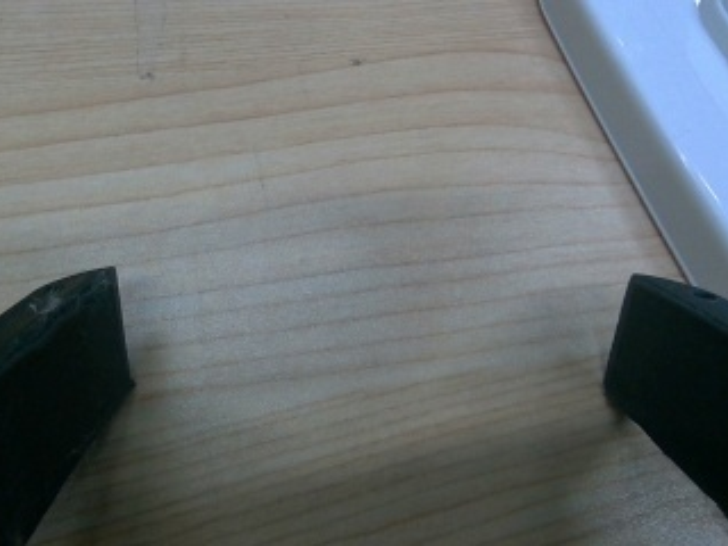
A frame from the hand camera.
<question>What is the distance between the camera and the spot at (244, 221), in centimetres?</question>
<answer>Looks like 10.7 cm.</answer>
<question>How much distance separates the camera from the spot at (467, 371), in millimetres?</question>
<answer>98 mm or so.</answer>
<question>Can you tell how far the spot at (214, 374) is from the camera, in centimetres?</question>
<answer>It's roughly 9.3 cm from the lens.</answer>
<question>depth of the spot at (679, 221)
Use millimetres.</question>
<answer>It's roughly 116 mm from the lens.</answer>
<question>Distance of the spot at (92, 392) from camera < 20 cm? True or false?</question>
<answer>True</answer>
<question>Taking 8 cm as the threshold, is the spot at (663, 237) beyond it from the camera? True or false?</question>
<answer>True</answer>
